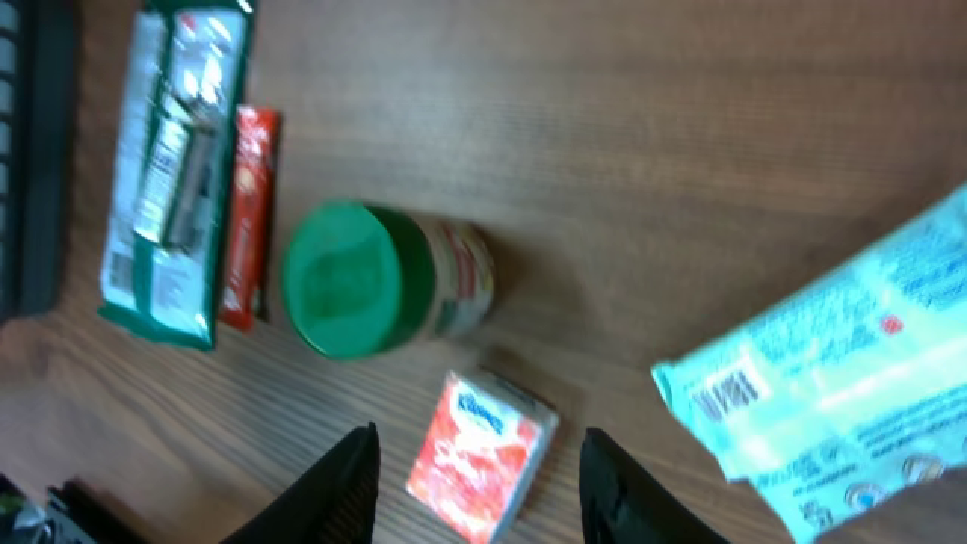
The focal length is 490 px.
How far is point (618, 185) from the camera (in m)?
0.227
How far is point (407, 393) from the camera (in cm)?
28.7
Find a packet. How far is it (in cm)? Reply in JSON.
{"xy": [491, 428], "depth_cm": 23.2}
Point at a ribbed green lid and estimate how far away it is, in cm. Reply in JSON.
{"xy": [357, 269], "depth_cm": 19.6}
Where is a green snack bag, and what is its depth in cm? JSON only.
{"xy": [189, 44], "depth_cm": 35.6}
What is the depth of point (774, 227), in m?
0.198
